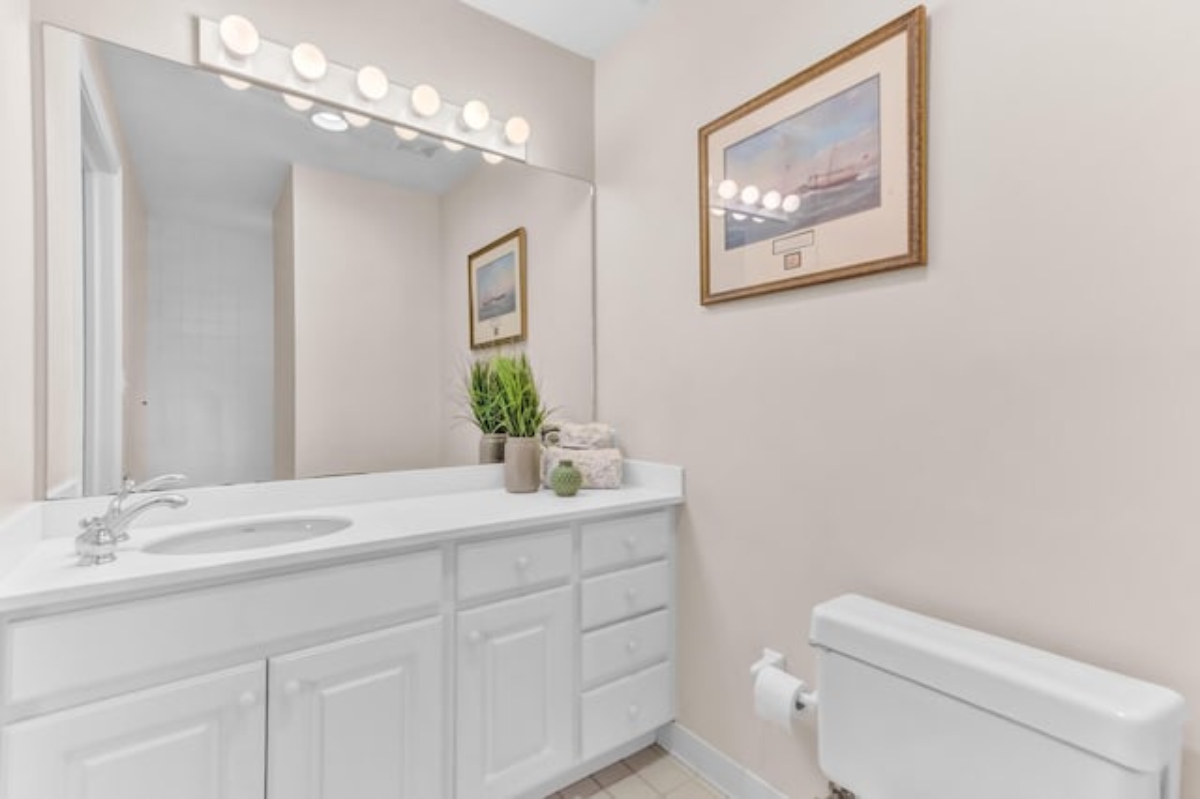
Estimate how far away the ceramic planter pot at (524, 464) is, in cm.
180.9
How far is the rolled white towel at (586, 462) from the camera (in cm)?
184.1
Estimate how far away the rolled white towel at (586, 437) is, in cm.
194.0
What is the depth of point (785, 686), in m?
1.399
